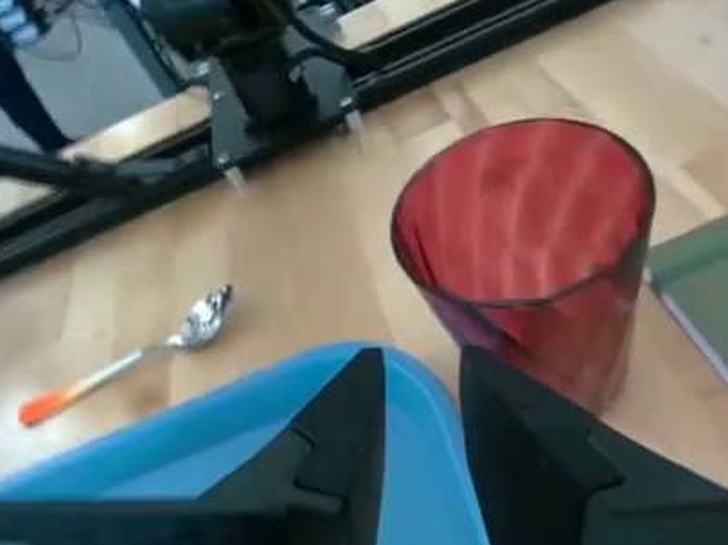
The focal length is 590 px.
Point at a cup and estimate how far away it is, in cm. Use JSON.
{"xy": [523, 213], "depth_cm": 24.7}
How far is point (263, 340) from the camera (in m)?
0.36
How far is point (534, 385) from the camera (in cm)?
8.7
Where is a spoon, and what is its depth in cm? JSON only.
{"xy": [200, 330], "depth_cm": 36.3}
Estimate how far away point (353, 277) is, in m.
0.37
